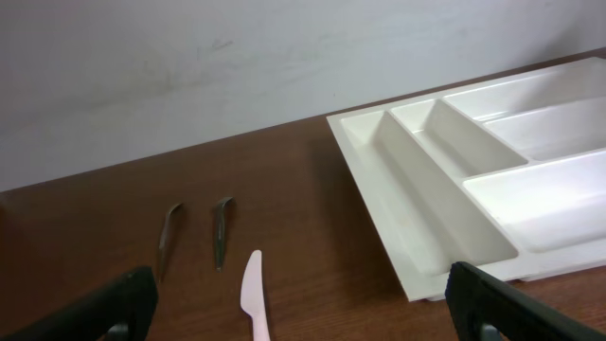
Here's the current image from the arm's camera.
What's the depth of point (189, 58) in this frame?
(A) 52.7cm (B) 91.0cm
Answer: (A) 52.7cm
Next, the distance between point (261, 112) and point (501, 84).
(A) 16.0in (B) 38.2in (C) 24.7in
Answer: (A) 16.0in
